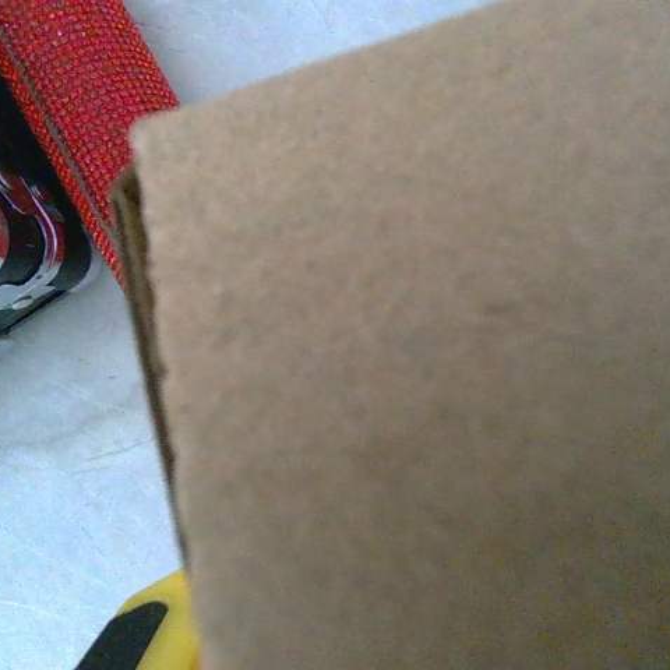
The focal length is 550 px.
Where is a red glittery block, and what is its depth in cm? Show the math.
Pixel: (78, 69)
Opposite edges: (39, 139), (159, 71)
Size in pixels = √((159 - 39)² + (139 - 71)²) = 138 px
Real size ≈ 3.7 cm
Depth = focal length · real size / size in pixels = 550 · 3.7 / 138 = 14.7 cm
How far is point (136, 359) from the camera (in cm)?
18.0
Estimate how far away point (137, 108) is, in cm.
14.1
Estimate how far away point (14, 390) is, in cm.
18.5
